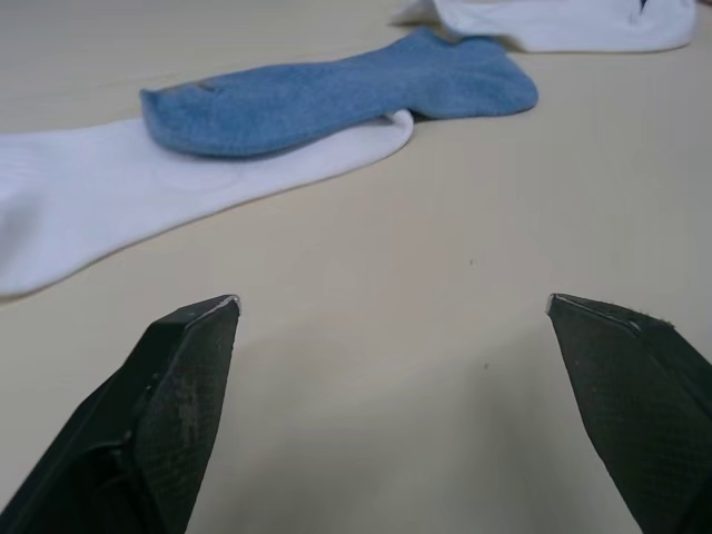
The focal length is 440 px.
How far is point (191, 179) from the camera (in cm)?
19.2
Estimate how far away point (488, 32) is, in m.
0.290
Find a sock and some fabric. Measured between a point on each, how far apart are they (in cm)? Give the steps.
Sock: at (263, 110), depth ≈ 21.7 cm
Fabric: at (537, 25), depth ≈ 32.0 cm
Offset across the image ≈ 20.7 cm
Depth offset = 32.0 − 21.7 = 10.3 cm
Distance = √(offset across the image² + depth offset²) = √(20.7² + 10.3²) = 23.1 cm
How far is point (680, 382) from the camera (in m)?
0.061
